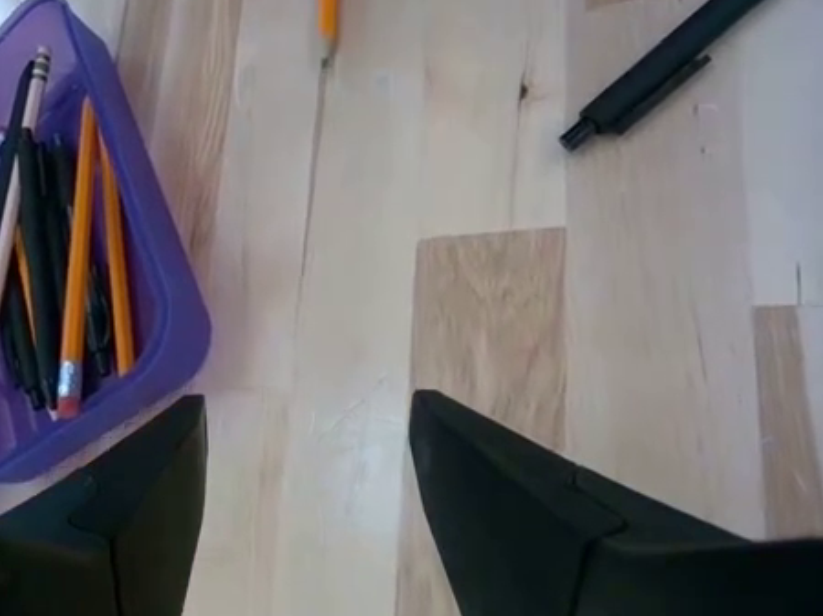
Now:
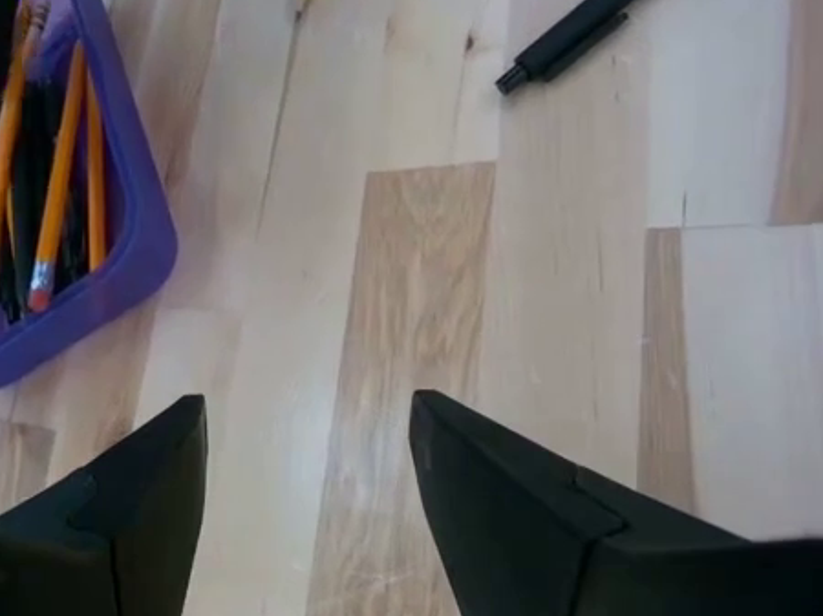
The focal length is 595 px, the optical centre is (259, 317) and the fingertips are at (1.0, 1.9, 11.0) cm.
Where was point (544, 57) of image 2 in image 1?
[614, 110]
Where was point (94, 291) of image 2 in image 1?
[126, 391]
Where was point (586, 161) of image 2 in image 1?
[672, 226]
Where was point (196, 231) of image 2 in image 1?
[230, 307]
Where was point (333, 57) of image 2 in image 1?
[368, 110]
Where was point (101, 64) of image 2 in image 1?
[112, 127]
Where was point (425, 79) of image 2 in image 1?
[474, 134]
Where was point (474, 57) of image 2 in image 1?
[529, 108]
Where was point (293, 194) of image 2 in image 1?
[335, 264]
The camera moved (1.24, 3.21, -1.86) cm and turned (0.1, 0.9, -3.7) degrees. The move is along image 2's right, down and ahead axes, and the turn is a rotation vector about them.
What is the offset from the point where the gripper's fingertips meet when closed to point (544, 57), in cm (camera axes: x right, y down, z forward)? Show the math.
In image 1: (614, 110)
Lens distortion: small
Corrected for the turn = (614, 110) rotated by (-0.1, -0.9, 3.7) degrees = (614, 136)
Parallax in y = 136 - 57 = 79 px
Pixels from centre = 136 - 317 = -181 px
Depth = (focal length · move down - pixels from centre · move ahead) / parallax = (595 · 3.21 - (-181) · (-1.86)) / 79 = (1909.95 - 336.66) / 79 = 1573.29 / 79 = 19.9 cm
Right of the camera = (x - centre x) · depth / focal length = (544 - 259) · 19.9 / 595 = 9.5 cm
Down from the camera = (y - centre y) · depth / focal length = (57 - 317) · 19.9 / 595 = -8.7 cm
From the fingertips = (right, down, depth) - fingertips = (9.5, -8.7, 19.9) - (1.0, 1.9, 11.0) = (8.5, -10.6, 8.9) cm
Between the fingers? no
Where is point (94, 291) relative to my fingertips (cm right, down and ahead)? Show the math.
In image 1: (126, 391)
Lens distortion: small
Corrected for the turn = (126, 391) rotated by (-0.1, -0.9, 3.7) degrees = (112, 383)
Parallax in y = 383 - 291 = 92 px
Pixels from centre = 383 - 317 = 66 px
Depth = (focal length · move down - pixels from centre · move ahead) / parallax = (595 · 3.21 - 66 · (-1.86)) / 92 = (1909.95 - (-122.76)) / 92 = 2032.71 / 92 = 22.1 cm
Right of the camera = (x - centre x) · depth / focal length = (94 - 259) · 22.1 / 595 = -6.1 cm
Down from the camera = (y - centre y) · depth / focal length = (291 - 317) · 22.1 / 595 = -1.0 cm
From the fingertips = (right, down, depth) - fingertips = (-6.1, -1.0, 22.1) - (1.0, 1.9, 11.0) = (-7.1, -2.9, 11.1) cm
Between the fingers? no
